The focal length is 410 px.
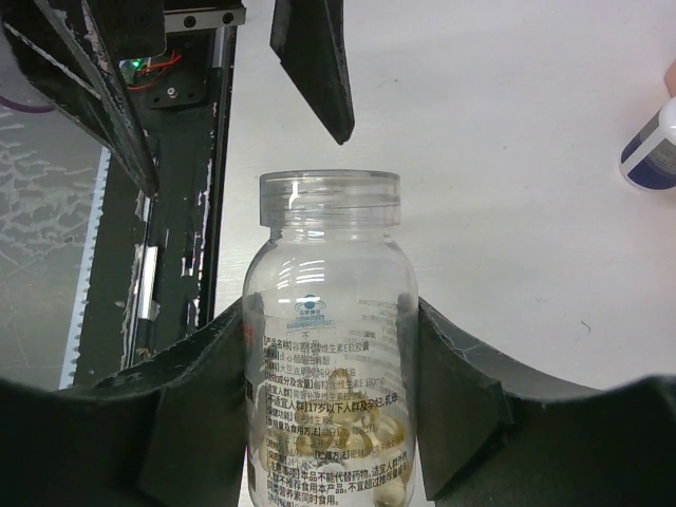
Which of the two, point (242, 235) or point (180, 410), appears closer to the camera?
point (180, 410)

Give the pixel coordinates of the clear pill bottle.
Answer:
[330,318]

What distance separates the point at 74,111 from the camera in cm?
16.0

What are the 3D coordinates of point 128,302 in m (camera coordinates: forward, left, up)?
(0.377, 0.193, -0.044)

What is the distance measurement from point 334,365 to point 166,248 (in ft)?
1.108

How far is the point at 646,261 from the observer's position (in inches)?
12.74

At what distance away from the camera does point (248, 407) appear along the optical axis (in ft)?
0.366

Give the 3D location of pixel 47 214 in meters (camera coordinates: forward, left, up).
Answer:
(0.423, 0.301, 0.041)

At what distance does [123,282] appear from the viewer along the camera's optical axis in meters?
0.384

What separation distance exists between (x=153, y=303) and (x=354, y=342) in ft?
1.073

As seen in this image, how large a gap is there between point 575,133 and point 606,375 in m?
0.208

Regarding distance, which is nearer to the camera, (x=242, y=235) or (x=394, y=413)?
(x=394, y=413)

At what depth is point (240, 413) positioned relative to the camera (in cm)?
11.2

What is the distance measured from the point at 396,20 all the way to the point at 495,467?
18.42 inches

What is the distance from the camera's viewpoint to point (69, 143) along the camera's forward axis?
44.9 centimetres

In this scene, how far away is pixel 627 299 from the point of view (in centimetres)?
31.7

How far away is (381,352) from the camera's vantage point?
10.1 cm

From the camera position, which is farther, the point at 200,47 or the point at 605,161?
the point at 200,47
